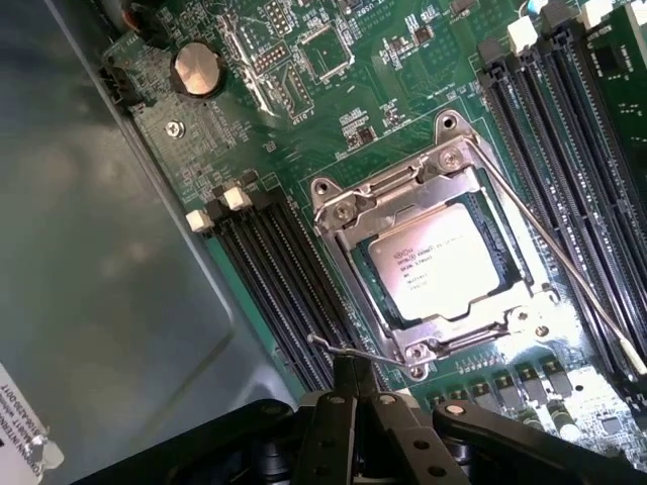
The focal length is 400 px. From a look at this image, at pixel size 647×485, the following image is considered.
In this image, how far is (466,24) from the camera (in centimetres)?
14.3

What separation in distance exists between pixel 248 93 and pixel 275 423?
131 millimetres

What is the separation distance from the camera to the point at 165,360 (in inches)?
5.66

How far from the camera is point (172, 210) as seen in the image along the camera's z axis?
18.2 centimetres

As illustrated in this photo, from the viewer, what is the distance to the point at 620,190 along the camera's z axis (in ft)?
0.47

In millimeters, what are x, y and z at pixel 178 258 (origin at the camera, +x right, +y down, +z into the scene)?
(-63, 5, 174)

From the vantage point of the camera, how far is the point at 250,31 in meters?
0.16

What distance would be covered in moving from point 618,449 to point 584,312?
70 millimetres

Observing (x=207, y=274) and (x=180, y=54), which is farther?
(x=207, y=274)

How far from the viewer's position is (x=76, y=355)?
0.12 meters

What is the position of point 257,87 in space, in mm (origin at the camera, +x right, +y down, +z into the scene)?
(-27, -66, 164)

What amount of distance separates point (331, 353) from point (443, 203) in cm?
8.8

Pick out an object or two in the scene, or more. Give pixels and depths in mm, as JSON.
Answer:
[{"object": "silvery-grey square cpu", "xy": [436, 266], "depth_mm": 162}, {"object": "green motherboard", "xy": [302, 110], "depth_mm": 163}]

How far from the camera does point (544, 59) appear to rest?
136 millimetres

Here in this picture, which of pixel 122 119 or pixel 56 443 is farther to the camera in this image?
pixel 122 119

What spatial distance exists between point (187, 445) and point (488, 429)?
2.52 inches

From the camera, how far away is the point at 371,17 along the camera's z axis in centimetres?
14.8
